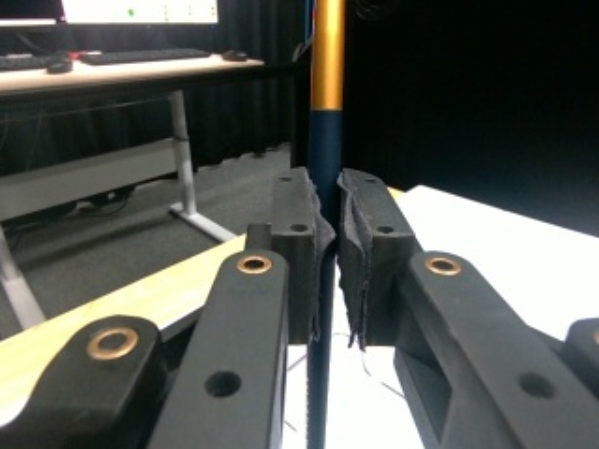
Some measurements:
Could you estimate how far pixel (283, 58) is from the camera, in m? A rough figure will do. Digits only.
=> 2.56
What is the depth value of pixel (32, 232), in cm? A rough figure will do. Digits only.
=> 180
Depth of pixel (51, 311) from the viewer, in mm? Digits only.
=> 1332
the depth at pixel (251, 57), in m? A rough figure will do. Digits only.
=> 2.39
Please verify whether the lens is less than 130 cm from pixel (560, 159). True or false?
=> true
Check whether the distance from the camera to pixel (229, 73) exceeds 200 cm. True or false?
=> false
